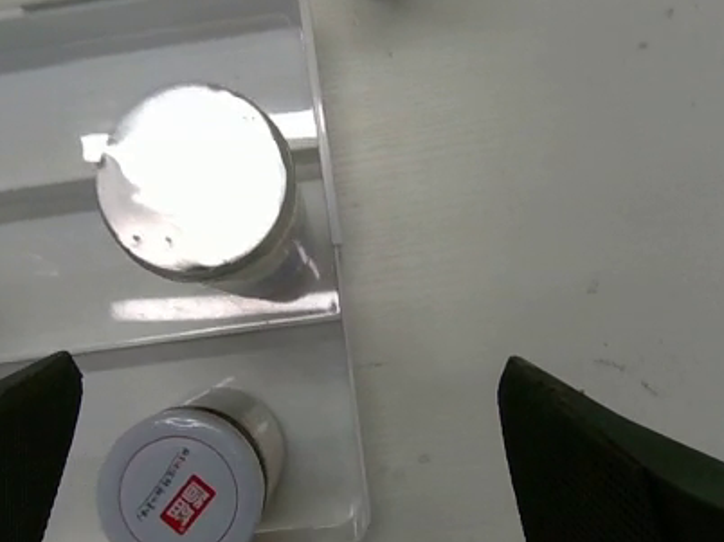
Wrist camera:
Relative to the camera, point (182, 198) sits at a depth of 20 centimeters.
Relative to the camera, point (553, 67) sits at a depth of 37 centimeters.
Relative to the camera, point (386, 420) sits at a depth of 35 centimeters.
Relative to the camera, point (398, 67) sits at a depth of 36 centimeters.
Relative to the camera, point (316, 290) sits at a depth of 35 centimeters.
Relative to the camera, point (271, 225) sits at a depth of 20 centimeters.
